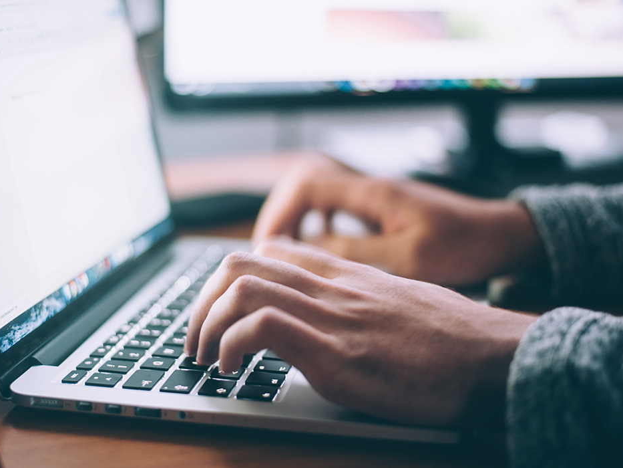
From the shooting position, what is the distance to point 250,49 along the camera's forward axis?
71 centimetres

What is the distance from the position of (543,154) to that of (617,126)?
69 cm

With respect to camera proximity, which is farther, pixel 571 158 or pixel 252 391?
pixel 571 158

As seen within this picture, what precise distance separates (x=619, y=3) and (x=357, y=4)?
1.21 feet

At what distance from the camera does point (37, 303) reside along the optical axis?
36 centimetres

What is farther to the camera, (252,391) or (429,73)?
(429,73)

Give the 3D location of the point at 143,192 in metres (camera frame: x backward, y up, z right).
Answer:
(-0.56, 0.04, -0.18)

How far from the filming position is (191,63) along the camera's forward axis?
0.71 metres

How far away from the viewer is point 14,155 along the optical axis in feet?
1.19

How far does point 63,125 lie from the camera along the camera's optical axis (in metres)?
0.43

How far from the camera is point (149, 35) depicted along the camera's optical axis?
0.72 meters

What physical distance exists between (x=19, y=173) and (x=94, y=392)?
17cm

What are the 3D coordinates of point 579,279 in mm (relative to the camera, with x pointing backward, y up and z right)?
(-468, -42, 246)

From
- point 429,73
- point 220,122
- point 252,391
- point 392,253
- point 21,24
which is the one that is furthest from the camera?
point 220,122

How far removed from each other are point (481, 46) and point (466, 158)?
176 millimetres

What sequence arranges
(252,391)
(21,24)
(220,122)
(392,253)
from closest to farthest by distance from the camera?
(252,391) → (21,24) → (392,253) → (220,122)

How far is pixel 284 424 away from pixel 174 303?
19cm

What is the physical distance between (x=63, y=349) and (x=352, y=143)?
2.24 feet

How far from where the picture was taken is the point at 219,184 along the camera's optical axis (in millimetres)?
868

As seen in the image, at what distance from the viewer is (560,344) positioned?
0.29m

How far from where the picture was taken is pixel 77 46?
1.54 ft

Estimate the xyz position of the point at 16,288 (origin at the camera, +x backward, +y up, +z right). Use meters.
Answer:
(-0.34, -0.04, -0.20)

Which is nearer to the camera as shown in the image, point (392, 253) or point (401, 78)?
point (392, 253)
